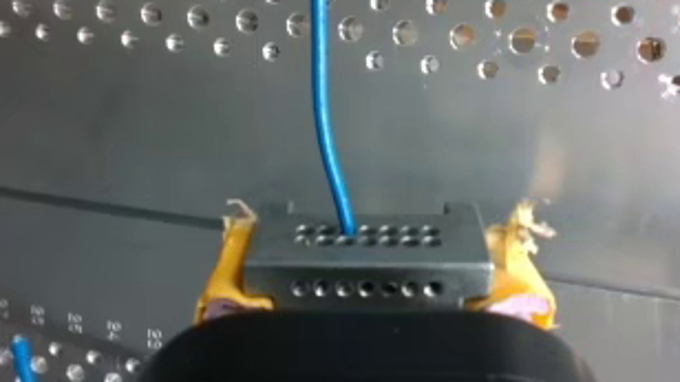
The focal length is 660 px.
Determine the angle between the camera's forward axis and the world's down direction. around 21°
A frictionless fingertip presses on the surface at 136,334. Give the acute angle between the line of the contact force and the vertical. around 0°
